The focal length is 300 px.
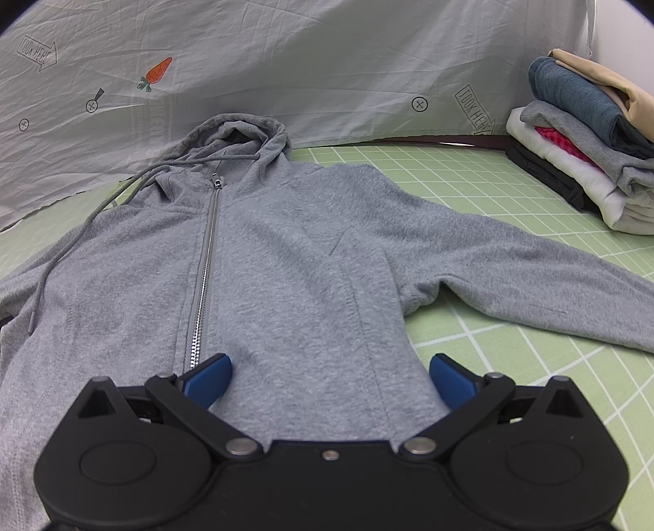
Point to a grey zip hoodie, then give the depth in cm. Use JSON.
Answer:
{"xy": [294, 253], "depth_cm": 18.7}

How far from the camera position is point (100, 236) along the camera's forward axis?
244mm

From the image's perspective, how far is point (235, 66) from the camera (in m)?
0.38

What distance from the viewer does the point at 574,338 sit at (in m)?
0.16

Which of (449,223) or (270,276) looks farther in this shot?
(449,223)

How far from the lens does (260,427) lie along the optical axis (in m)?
0.11

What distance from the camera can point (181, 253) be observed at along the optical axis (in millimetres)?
228

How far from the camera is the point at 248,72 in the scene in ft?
1.26

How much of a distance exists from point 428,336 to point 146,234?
10.28 inches

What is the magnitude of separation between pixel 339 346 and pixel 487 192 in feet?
1.06

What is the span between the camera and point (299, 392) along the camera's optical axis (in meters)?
0.12

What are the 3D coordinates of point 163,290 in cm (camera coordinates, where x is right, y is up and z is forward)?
(-11.8, -0.5, 18.8)

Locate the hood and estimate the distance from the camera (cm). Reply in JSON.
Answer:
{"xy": [237, 135], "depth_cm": 43.3}

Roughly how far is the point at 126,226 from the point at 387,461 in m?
0.31

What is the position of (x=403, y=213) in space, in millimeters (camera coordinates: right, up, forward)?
(58, 58, 243)

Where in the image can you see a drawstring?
(62, 254)

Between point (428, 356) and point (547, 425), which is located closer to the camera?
point (547, 425)

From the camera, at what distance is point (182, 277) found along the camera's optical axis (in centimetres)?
20.0

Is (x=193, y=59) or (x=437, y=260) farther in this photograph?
(x=193, y=59)

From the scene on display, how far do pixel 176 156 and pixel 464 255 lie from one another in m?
0.48
